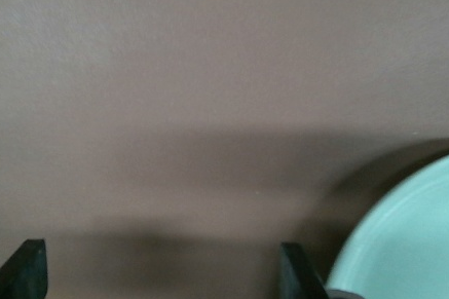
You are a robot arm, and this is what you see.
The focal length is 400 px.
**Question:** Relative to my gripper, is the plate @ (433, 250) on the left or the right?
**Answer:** Right.

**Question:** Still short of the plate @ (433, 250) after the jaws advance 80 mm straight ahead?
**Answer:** No.

